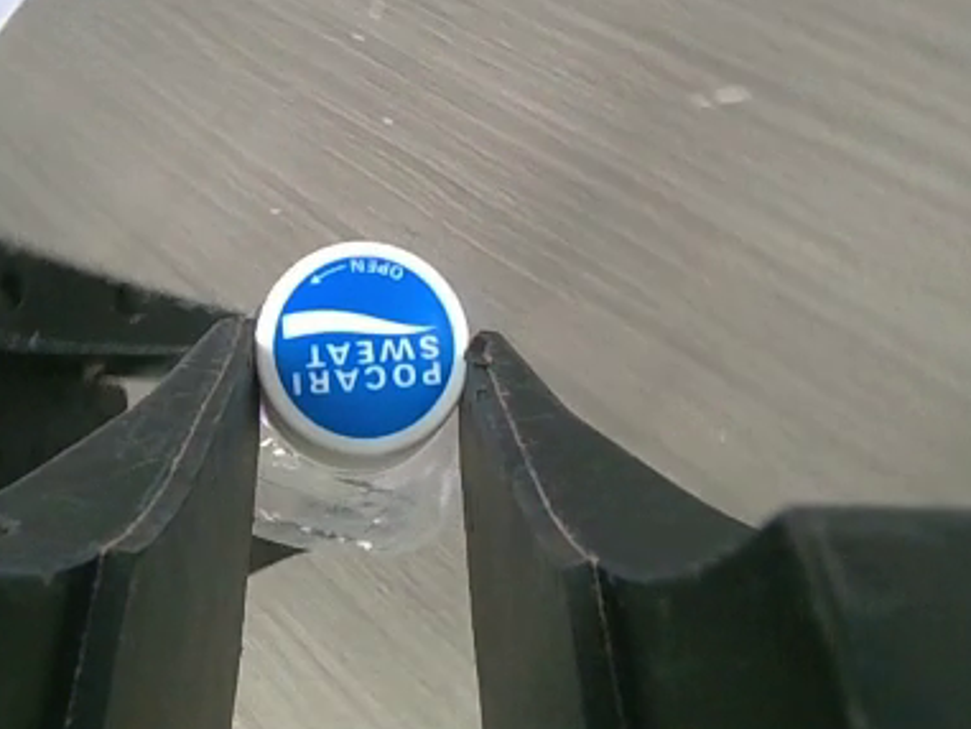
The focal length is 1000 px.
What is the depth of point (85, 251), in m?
0.553
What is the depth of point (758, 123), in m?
0.421
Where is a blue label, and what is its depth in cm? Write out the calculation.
Location: (365, 335)
Edges: (300, 283), (428, 411)
Apparent span = √((428 - 300)² + (411 - 283)²) = 181 px
True span ≈ 2.4 cm
Depth = focal length · true span / apparent span = 1000 · 2.4 / 181 = 13.3 cm
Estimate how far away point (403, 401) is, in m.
0.133
